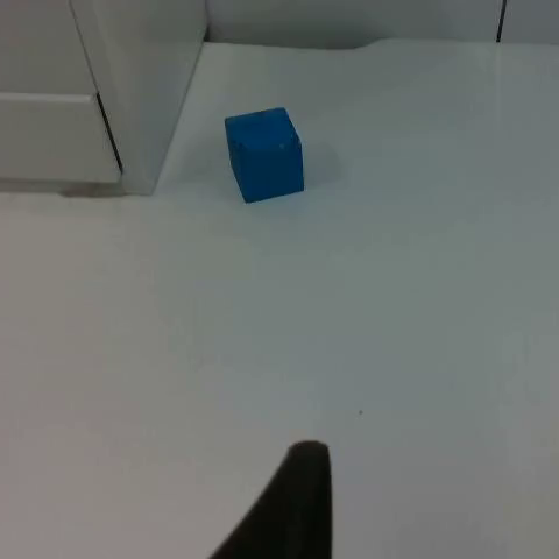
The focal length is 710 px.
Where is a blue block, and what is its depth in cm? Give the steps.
Position in the image: (263, 140)
Endpoints: (257, 112), (274, 196)
Apparent span = sqrt((274 - 257)^2 + (196 - 112)^2) = 86 px
Physical span ≈ 6.5 cm
Distance from the camera = focal length * physical span / apparent span = 710 * 6.5 / 86 = 53.7 cm
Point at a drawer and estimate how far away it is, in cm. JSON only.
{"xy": [46, 136], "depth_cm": 51.0}
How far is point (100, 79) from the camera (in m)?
0.477
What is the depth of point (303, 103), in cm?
64.3
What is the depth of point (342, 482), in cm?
40.3
